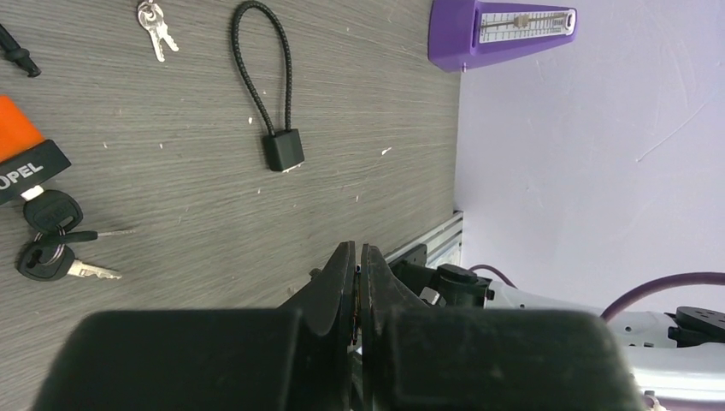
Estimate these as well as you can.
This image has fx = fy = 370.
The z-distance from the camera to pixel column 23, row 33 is 19 centimeters.
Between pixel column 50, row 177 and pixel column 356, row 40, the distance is 33 centimeters.
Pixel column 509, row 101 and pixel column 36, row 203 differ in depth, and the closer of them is pixel column 36, row 203.
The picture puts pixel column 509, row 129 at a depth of 73 centimeters.
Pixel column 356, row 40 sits 42 centimeters from the camera.
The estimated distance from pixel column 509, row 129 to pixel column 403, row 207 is 31 centimeters.
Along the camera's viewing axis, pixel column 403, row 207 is 58 centimeters out.
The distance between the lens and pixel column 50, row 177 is 19 centimeters.
